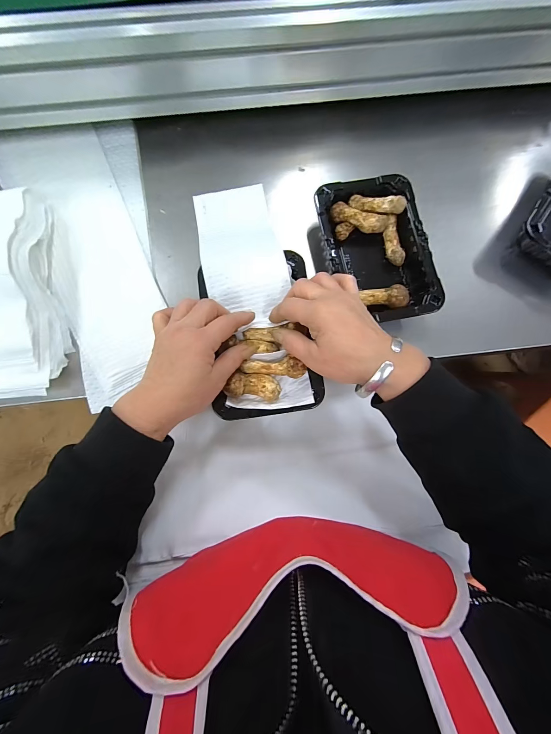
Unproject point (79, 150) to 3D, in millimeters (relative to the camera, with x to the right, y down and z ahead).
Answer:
(-278, -307, 403)

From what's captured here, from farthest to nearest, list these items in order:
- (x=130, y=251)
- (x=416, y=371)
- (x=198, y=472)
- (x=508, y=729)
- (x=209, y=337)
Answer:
(x=130, y=251)
(x=198, y=472)
(x=209, y=337)
(x=416, y=371)
(x=508, y=729)

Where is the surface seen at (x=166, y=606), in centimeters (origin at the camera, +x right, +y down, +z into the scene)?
(-7.0, 15.3, 18.3)

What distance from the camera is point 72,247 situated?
0.377 m

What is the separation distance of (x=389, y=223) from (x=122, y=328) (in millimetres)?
370

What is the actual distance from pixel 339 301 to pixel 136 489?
270mm

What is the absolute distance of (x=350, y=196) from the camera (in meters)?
0.367

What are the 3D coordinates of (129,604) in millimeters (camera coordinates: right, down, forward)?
(-96, 157, 188)

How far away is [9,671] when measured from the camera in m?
0.182

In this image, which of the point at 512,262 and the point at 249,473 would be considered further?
the point at 512,262

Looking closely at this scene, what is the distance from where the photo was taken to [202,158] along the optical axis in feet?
1.411

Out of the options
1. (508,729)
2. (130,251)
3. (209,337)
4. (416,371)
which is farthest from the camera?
(130,251)

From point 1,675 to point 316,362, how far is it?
0.300m

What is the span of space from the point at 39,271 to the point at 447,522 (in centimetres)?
53.4

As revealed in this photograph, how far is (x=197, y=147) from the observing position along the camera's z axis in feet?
1.408

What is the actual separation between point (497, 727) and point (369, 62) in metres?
0.762

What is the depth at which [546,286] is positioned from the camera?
1.275ft

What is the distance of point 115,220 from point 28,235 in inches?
3.91

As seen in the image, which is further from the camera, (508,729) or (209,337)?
(209,337)

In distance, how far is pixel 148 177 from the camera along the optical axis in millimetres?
403

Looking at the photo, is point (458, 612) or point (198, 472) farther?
point (198, 472)

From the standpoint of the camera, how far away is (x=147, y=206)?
1.282ft

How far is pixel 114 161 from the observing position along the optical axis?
40.2 centimetres
